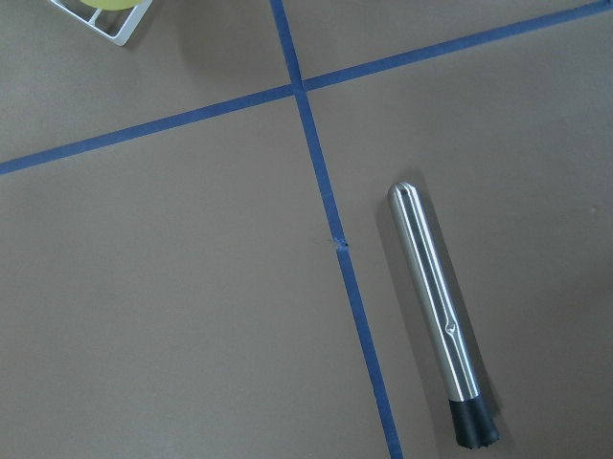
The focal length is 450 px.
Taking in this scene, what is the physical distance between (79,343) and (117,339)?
32 mm

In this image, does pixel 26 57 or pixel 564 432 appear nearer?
pixel 564 432

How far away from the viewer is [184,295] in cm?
36.8

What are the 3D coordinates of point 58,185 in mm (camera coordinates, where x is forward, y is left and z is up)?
(375, 209, 39)

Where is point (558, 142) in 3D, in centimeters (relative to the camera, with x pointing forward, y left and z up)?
(36.1, -20.5, 7.3)

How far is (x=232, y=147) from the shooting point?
371 millimetres

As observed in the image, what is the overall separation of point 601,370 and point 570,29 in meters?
0.279

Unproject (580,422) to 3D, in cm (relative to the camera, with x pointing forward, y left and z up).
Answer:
(35.4, -21.9, -15.2)

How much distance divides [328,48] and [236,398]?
11.77 inches

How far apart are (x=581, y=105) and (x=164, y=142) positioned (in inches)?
13.57

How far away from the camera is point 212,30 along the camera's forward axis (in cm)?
37.4

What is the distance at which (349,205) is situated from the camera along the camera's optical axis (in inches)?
14.40

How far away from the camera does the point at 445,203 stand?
1.191 ft

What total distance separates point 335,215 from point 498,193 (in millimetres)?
133

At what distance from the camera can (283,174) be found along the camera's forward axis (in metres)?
0.369

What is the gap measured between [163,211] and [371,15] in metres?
0.238

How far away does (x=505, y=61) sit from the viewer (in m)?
0.365

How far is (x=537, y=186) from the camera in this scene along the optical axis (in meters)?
0.361

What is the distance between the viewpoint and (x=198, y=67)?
37.4 centimetres
